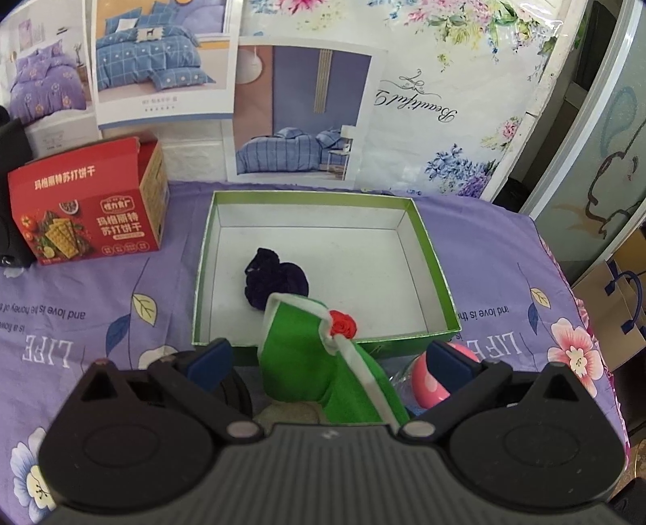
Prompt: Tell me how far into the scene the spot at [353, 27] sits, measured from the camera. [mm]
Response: ~283 mm

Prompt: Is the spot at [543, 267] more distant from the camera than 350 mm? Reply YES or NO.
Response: YES

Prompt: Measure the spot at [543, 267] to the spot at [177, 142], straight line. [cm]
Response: ~69.0 cm

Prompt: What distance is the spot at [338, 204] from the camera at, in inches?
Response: ~16.2 in

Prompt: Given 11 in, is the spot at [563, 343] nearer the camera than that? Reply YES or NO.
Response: NO

